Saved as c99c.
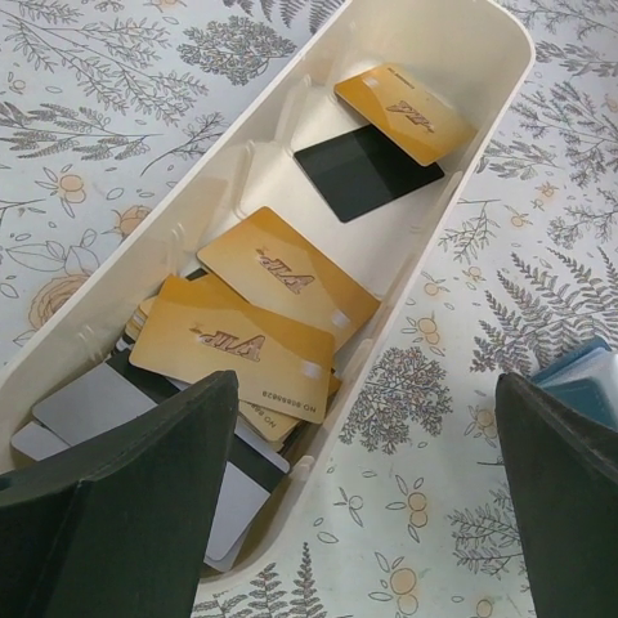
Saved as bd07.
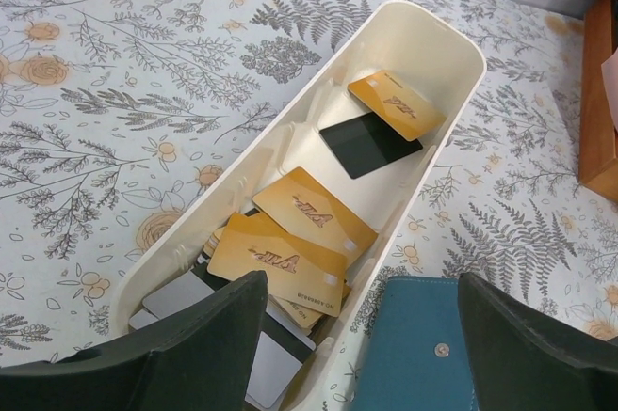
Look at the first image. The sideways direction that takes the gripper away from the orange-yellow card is left.
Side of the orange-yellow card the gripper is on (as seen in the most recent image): left
